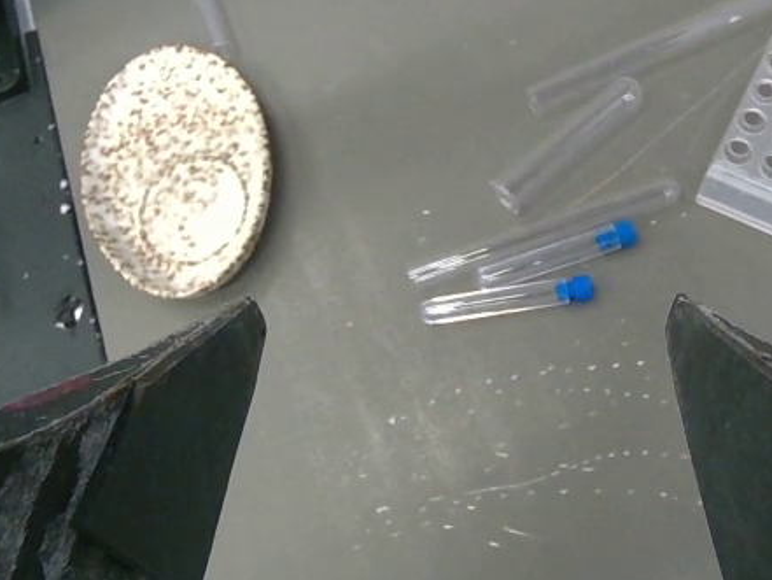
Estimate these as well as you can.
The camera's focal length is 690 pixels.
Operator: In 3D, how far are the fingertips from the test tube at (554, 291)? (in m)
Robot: It measures 0.208 m.
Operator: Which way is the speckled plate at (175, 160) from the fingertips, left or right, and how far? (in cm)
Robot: Approximately 17.6 cm left.
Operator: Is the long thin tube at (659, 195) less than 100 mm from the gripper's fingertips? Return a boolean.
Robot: false
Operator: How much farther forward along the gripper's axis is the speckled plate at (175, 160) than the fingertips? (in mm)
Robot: Around 209 mm to go.
